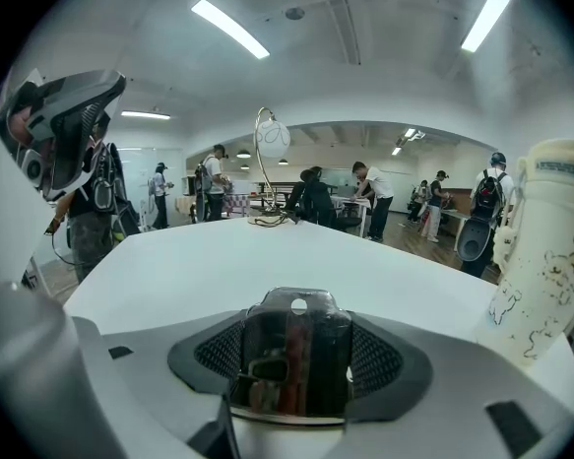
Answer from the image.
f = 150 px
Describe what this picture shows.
A wide-angle view from a gripper over a white table with a lamp on it, with several people standing and working in a bright room behind.

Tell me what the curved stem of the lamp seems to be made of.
It seems to be made of metal.

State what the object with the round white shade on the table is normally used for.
Giving light

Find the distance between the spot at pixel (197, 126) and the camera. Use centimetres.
357

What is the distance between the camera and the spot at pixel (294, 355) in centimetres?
7

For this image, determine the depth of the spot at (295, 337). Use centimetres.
8

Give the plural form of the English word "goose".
The plural of "goose" is "geese".

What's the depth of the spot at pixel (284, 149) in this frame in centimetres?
47

